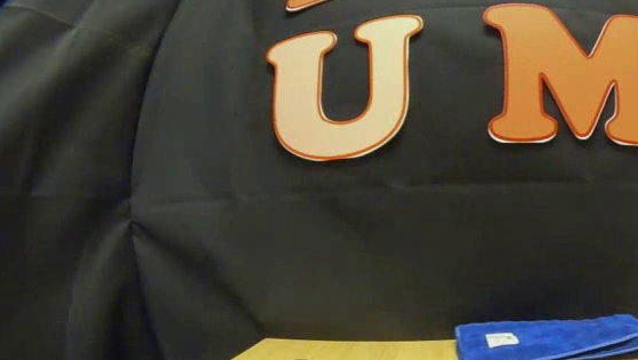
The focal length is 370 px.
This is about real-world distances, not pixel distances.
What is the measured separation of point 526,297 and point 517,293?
0.02 meters

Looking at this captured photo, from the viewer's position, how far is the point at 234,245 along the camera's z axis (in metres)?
0.73

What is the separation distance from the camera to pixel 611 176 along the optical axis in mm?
466

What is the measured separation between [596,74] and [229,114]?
2.311 feet

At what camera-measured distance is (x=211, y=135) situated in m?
0.77

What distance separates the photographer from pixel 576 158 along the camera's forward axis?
49.6 centimetres

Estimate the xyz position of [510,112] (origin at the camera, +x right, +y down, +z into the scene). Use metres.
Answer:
(0.309, -0.142, 0.549)

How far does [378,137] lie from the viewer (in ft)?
2.13

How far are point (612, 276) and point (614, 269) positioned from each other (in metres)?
0.01

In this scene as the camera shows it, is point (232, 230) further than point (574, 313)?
Yes

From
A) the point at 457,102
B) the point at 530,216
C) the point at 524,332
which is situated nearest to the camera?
the point at 524,332

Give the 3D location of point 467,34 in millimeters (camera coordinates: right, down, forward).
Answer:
(241, -316, 593)

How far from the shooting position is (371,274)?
63.8 cm

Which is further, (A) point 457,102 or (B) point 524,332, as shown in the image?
(A) point 457,102

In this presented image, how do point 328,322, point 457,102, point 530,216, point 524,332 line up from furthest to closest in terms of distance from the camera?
point 328,322
point 457,102
point 530,216
point 524,332

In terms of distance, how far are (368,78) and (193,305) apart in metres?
0.63

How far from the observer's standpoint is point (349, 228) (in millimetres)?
656

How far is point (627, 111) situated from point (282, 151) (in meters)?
0.63

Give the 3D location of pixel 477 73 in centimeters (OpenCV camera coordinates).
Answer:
(25.8, -22.3, 58.0)

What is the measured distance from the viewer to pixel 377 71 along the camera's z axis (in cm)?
65.9

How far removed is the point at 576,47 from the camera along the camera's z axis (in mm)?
492

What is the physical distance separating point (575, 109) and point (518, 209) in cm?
22.6
